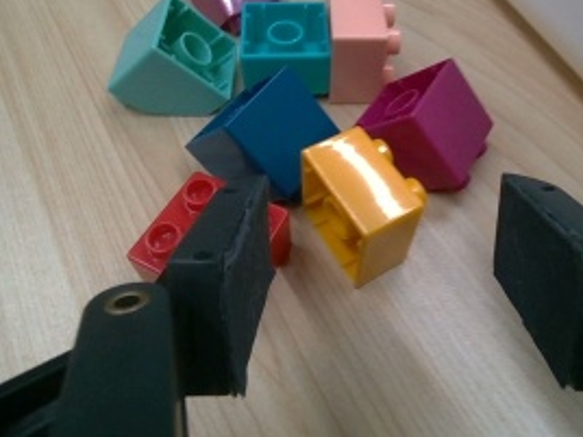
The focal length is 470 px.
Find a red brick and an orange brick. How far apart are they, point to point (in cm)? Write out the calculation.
Red brick: at (179, 216), depth ≈ 12.7 cm
Orange brick: at (360, 205), depth ≈ 12.0 cm
Gap across the image ≈ 4.9 cm
Depth gap = 12.7 − 12.0 = 0.7 cm
Straight-line distance = √(gap across the image² + depth gap²) = √(4.9² + 0.7²) = 4.9 cm
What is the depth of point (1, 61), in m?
0.184
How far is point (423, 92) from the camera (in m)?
0.168
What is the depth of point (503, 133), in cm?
17.8
